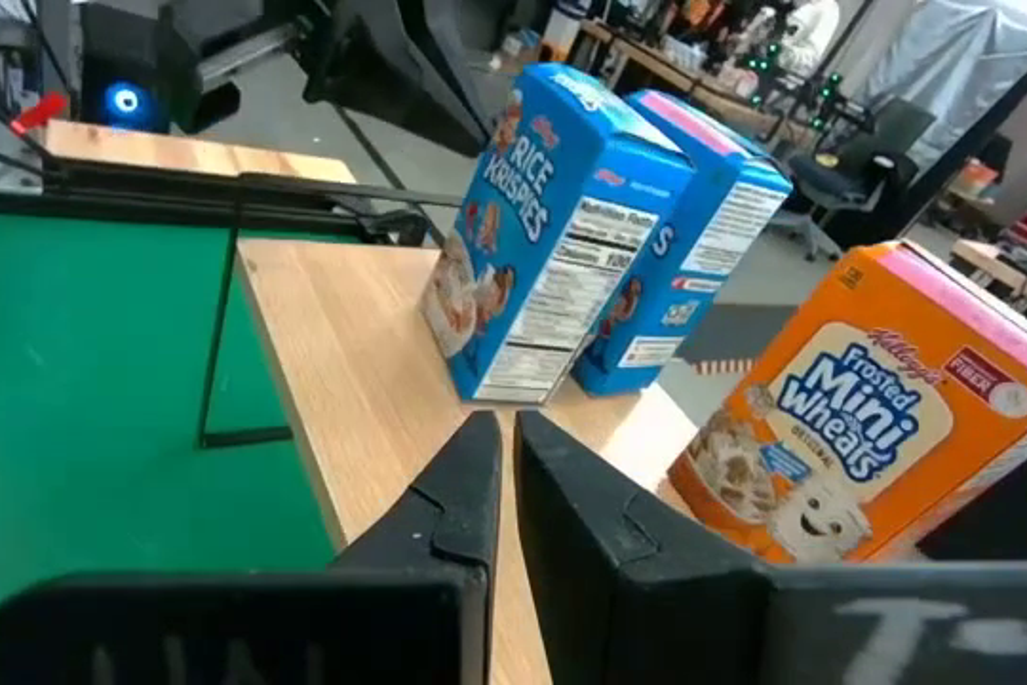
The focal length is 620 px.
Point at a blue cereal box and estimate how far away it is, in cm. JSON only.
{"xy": [582, 174], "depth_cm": 20.1}
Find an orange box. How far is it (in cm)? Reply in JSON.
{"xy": [894, 402], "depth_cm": 19.1}
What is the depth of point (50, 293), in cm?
42.2
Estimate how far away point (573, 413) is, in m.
0.281
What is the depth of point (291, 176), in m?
0.696
